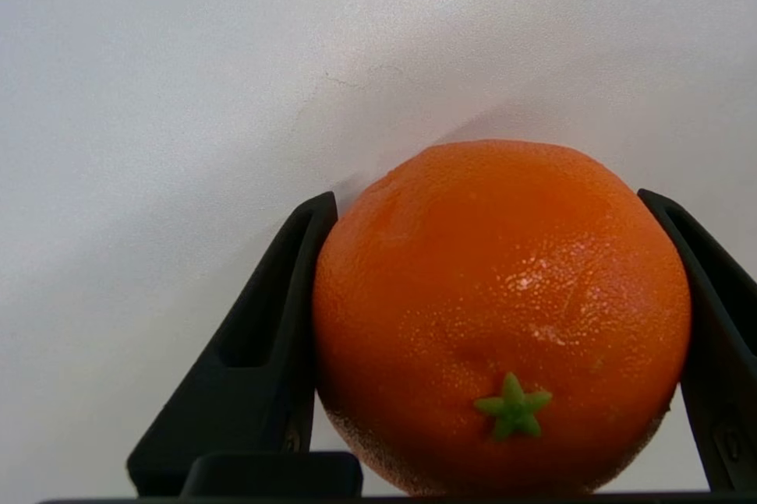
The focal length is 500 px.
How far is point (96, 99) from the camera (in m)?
0.123
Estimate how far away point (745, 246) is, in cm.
15.3
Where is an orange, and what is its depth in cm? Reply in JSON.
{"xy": [499, 280], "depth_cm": 7.1}
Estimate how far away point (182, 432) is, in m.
0.065
